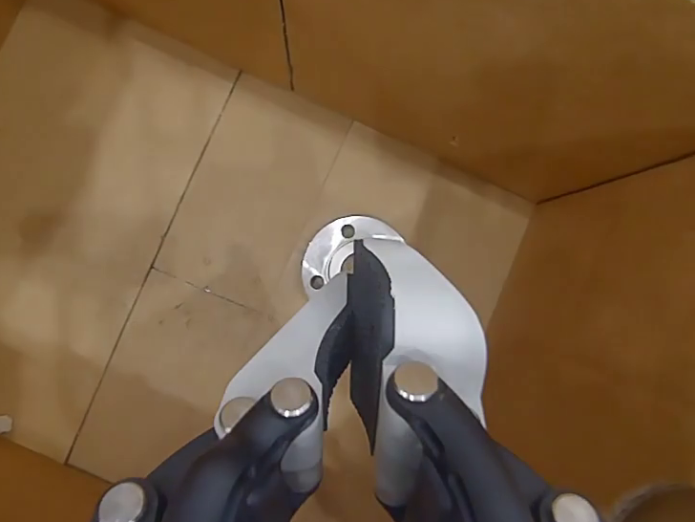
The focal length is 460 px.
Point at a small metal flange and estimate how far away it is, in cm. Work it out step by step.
Location: (334, 247)
Edges: (301, 269), (383, 222)
Size in the image = √((383 - 301)² + (269 - 222)²) = 95 px
Physical size ≈ 4.9 cm
Distance from the camera = focal length · physical size / size in the image = 460 · 4.9 / 95 = 23.7 cm
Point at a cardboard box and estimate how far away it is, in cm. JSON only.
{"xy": [432, 28], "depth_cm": 13.1}
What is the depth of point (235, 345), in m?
0.239
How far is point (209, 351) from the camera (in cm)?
23.8
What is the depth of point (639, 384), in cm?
12.6
